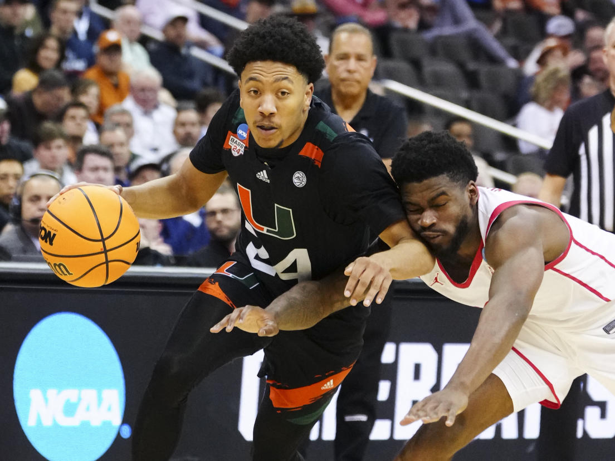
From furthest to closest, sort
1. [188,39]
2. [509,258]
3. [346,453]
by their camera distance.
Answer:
[188,39], [346,453], [509,258]

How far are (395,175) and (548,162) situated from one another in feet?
11.3

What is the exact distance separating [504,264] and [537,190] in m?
8.35

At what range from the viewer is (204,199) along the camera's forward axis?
28.1 feet

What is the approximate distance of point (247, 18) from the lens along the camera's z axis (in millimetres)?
20518

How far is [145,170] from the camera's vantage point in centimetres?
1387

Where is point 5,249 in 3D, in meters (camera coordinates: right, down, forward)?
(-1.67, 0.11, 10.49)

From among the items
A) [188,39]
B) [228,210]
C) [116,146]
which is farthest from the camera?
[188,39]

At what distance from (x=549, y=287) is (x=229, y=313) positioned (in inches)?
50.8

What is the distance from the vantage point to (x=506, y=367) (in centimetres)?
780

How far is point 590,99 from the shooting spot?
1060 cm

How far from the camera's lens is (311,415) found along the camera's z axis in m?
8.24

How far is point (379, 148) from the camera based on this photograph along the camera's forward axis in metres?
10.4

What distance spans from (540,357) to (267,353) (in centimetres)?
116

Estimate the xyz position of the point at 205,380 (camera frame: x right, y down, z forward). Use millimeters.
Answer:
(-536, 791, 10018)

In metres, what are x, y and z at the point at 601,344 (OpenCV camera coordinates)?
(1.20, 0.47, 7.75)

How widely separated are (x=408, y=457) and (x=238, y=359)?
2861mm

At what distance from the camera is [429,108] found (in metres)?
19.7

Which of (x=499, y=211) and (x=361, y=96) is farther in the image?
(x=361, y=96)

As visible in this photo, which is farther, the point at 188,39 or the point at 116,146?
the point at 188,39

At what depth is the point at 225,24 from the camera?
20.8 metres

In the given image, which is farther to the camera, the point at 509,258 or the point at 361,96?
the point at 361,96

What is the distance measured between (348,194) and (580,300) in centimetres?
121
